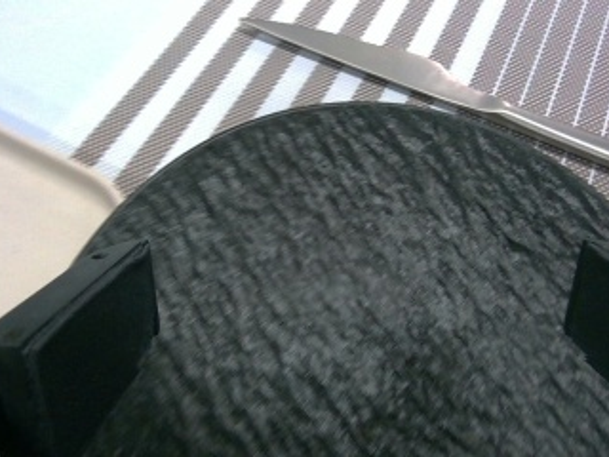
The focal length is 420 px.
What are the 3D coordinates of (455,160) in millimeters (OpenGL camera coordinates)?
(56, 25, -150)

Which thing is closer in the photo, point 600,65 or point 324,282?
point 324,282

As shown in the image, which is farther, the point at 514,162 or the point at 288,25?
the point at 288,25

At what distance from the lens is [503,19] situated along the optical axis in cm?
20.4

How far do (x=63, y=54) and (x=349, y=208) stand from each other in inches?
6.06

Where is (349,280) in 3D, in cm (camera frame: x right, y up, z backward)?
(1.5, -1.8, -14.0)

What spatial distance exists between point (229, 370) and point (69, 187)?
0.317 ft

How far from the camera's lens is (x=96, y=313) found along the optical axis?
7.1 centimetres

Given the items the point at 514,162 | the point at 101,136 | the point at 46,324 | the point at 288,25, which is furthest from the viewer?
the point at 288,25

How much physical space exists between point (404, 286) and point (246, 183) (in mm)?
65

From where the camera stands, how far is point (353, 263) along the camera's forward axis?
14.2 cm

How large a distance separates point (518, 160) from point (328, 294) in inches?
3.34

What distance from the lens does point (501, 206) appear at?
0.477 feet

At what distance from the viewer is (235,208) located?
14.5 centimetres

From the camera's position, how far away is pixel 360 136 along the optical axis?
0.503ft

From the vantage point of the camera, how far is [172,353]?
12.9 centimetres

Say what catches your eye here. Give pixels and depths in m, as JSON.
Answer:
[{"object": "knife", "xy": [488, 101], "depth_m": 0.179}]

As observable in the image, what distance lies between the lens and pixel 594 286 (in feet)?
0.265
